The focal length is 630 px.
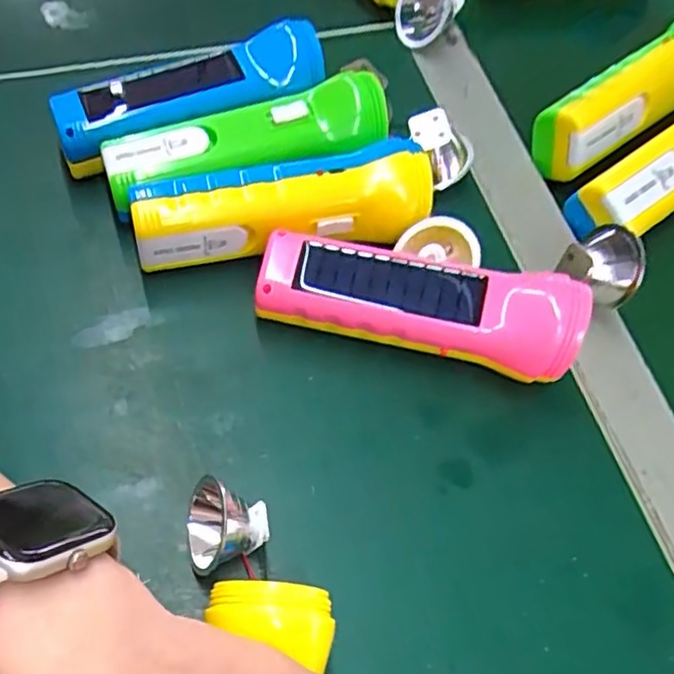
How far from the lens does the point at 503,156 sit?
432mm

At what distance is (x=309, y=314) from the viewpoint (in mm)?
333

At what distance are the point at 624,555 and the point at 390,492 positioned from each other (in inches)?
4.38

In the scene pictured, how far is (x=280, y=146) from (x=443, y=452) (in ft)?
0.607

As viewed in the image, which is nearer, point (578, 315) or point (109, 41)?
point (578, 315)

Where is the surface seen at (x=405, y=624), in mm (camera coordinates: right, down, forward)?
(32, 133, 283)

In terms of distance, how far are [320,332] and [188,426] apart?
8.8 centimetres

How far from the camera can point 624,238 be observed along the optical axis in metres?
0.370

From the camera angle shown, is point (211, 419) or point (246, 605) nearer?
point (246, 605)

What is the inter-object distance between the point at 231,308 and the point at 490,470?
0.529 ft

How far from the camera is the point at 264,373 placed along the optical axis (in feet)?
1.116

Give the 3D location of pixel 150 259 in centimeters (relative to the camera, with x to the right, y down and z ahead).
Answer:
(-10.2, -4.1, 34.4)

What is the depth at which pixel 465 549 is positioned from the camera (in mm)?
305

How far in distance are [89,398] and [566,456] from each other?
243 millimetres

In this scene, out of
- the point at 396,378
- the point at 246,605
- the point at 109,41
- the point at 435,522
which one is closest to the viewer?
the point at 246,605

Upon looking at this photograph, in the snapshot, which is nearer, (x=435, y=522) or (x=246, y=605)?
(x=246, y=605)

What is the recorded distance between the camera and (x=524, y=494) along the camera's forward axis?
32.4 cm

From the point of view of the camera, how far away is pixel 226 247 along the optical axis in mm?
353

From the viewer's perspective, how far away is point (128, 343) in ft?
1.091

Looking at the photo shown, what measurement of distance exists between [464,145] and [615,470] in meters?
0.205

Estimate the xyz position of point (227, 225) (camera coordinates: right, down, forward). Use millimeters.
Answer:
(-59, -56, 342)

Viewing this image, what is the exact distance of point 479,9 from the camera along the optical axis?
0.532m

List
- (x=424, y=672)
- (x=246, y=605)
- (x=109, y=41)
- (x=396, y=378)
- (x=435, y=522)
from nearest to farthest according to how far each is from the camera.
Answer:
(x=246, y=605) → (x=424, y=672) → (x=435, y=522) → (x=396, y=378) → (x=109, y=41)
